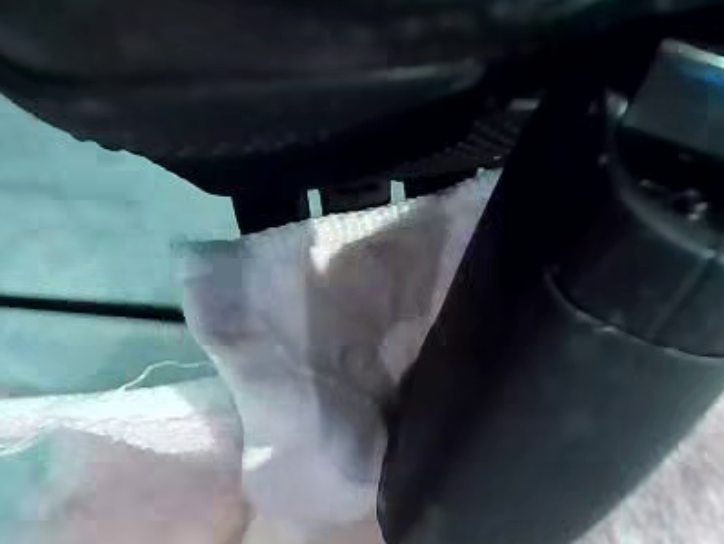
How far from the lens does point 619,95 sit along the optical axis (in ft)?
0.16

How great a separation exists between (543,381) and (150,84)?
54mm

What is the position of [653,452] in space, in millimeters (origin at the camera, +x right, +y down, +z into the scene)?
(34, 21, 59)

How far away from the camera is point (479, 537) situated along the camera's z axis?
2.81 inches

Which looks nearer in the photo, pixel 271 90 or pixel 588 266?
pixel 588 266

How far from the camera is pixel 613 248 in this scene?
4.8 centimetres

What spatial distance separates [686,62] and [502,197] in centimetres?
2.2

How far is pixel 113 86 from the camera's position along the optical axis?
0.218 feet

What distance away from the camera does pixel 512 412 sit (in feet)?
0.20

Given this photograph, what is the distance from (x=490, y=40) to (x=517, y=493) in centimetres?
5.0

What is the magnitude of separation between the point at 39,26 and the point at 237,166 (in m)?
0.03

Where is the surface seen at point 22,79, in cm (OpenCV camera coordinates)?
(-3.8, -2.1, 7.0)

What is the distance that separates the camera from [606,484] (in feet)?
0.20

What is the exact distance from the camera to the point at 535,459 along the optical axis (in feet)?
0.20

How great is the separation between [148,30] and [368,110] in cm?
2.8

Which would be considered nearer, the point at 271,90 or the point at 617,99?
the point at 617,99

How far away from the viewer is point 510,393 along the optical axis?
60mm

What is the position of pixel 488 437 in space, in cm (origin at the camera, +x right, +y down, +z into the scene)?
(1.5, 2.0, 6.3)

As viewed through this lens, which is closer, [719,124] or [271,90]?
[719,124]

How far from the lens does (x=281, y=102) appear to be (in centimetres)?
7.3

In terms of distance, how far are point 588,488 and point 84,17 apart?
0.07m
